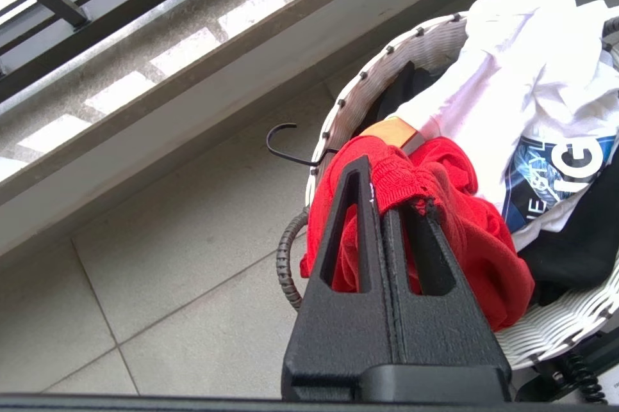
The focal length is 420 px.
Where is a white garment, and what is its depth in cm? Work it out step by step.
Pixel: (529, 84)
Opposite edges: (462, 49), (609, 156)
Apparent span = sqrt((609 - 462)^2 + (156 - 49)^2) = 182 px
Physical span: about 18.2 cm
Distance from the camera = focal length * physical span / apparent span = 420 * 18.2 / 182 = 42.0 cm
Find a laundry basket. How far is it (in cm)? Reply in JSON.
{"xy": [552, 327], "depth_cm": 42.8}
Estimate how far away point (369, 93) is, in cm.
49.1
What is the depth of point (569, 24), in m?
0.407
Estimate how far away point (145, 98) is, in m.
0.568
